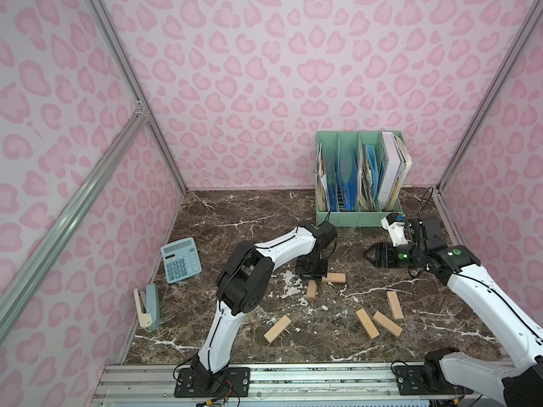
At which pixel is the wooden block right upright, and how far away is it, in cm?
(395, 305), 88.4 cm
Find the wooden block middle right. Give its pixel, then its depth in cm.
(365, 319), 85.3 cm
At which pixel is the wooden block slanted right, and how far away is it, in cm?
(381, 319), 85.2 cm
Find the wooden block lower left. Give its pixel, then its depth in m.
(283, 322), 0.851 m
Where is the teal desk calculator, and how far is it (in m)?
(181, 260), 0.982 m
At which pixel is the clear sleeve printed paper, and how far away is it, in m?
(323, 140), 1.066 m
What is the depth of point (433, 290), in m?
0.919
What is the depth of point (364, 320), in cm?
85.1
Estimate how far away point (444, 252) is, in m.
0.561
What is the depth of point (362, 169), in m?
0.972
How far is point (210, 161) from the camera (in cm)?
116.1
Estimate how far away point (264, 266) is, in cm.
54.2
